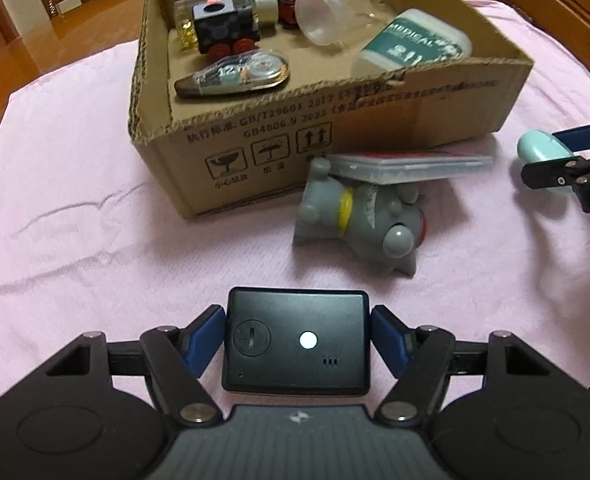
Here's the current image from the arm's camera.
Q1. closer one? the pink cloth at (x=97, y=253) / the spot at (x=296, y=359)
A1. The spot at (x=296, y=359).

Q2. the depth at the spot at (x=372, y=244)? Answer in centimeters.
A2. 16.5cm.

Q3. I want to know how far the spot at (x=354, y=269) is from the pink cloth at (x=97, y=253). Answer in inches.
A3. 6.4in.

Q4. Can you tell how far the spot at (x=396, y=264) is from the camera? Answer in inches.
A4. 7.0in.

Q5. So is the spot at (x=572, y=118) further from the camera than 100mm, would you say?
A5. Yes.

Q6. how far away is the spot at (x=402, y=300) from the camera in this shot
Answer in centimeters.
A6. 18.1cm.

